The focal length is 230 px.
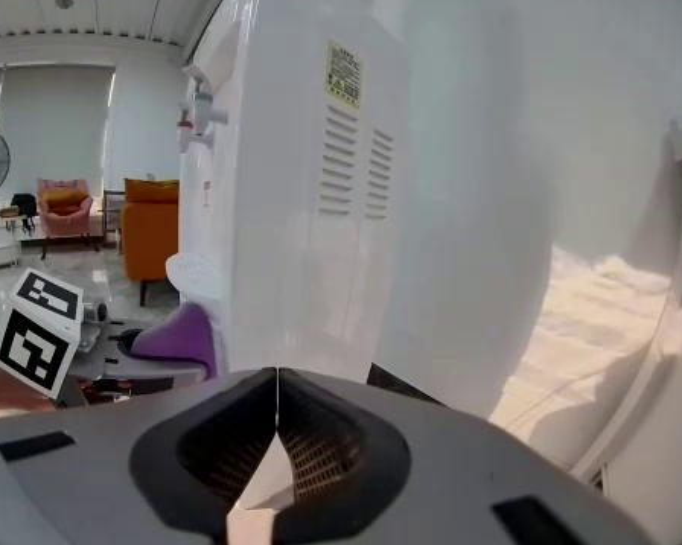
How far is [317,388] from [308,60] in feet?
0.898

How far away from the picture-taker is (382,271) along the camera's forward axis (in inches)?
14.29

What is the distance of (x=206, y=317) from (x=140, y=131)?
3.433m

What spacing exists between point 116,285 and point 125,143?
7.412ft

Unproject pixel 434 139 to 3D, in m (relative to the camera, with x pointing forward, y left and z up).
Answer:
(0.536, -0.253, 0.331)

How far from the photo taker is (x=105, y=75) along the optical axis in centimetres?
134.8

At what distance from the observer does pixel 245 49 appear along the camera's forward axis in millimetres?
134

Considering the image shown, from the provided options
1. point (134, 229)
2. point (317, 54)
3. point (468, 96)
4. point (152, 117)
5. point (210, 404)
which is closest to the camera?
point (210, 404)

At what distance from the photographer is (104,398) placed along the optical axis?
12.3 cm

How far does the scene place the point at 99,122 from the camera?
1.528 metres

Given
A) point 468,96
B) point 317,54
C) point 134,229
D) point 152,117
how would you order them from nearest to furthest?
1. point 317,54
2. point 468,96
3. point 134,229
4. point 152,117

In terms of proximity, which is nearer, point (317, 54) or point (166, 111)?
point (317, 54)

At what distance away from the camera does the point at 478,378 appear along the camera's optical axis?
0.535 meters

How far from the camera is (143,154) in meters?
1.984

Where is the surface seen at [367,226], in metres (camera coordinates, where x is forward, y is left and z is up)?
(0.305, -0.036, 0.061)

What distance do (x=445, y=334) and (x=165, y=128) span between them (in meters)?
3.565

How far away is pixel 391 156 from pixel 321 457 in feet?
1.121

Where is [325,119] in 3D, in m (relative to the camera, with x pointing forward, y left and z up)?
(0.211, 0.010, 0.159)

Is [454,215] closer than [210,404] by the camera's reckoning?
No

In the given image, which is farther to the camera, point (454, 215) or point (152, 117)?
point (152, 117)

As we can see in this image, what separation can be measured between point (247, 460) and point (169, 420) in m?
0.042

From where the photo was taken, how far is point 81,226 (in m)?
1.370

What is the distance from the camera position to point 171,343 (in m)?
0.177
